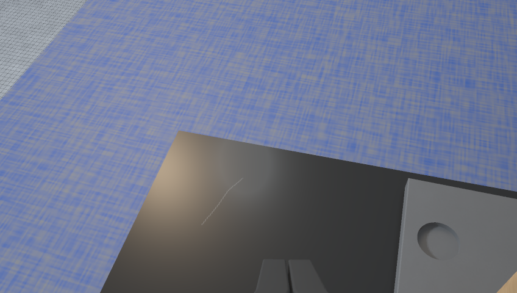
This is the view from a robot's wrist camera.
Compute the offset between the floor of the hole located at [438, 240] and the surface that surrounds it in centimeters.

0.3

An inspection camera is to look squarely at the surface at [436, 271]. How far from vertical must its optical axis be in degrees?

0

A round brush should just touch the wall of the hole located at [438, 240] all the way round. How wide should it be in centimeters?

1.9

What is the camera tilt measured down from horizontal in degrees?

51

